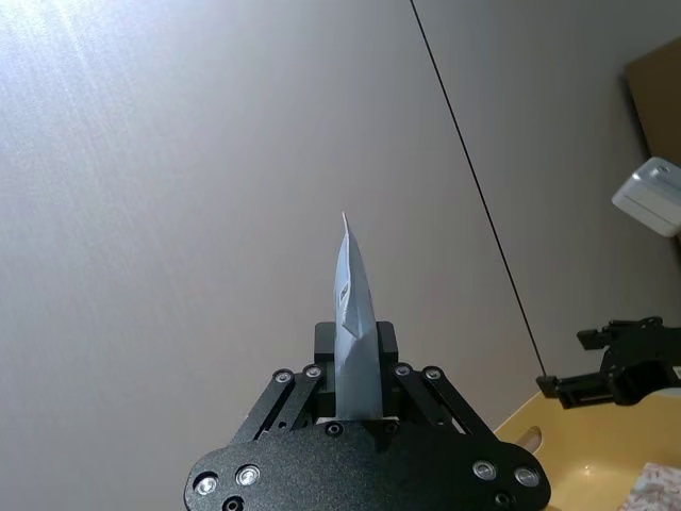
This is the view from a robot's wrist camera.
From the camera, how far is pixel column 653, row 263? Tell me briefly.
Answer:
In camera coordinates, pixel column 653, row 263 has a depth of 74.2 centimetres.
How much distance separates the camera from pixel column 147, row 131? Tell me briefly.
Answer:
The camera sees pixel column 147, row 131 at a depth of 36.2 centimetres.
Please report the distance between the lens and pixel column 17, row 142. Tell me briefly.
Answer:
The distance between the lens and pixel column 17, row 142 is 31.6 centimetres.
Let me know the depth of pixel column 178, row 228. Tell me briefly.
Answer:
The distance from the camera to pixel column 178, row 228 is 36.5 centimetres.
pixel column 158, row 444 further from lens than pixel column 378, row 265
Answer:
No
